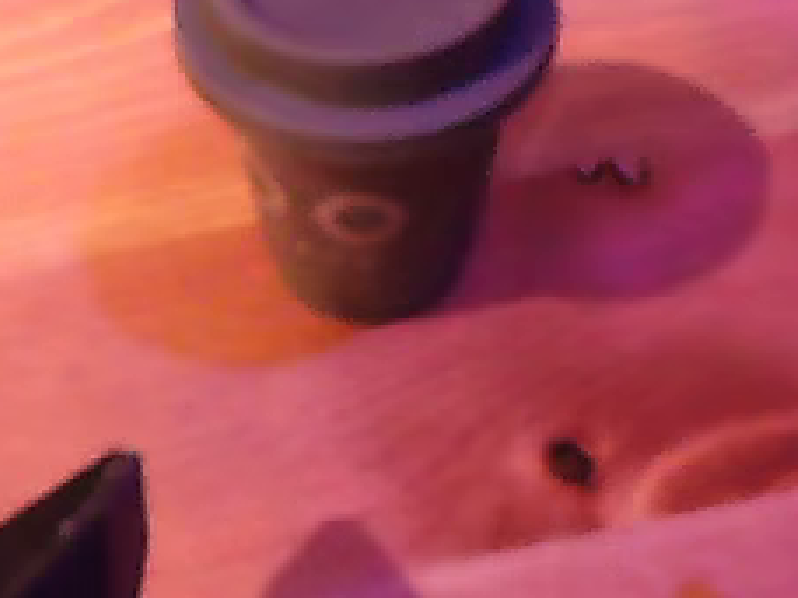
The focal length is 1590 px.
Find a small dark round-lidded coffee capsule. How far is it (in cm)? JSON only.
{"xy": [365, 22], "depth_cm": 14.1}
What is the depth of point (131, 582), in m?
0.13
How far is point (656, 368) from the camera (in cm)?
16.7
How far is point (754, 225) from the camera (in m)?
0.18
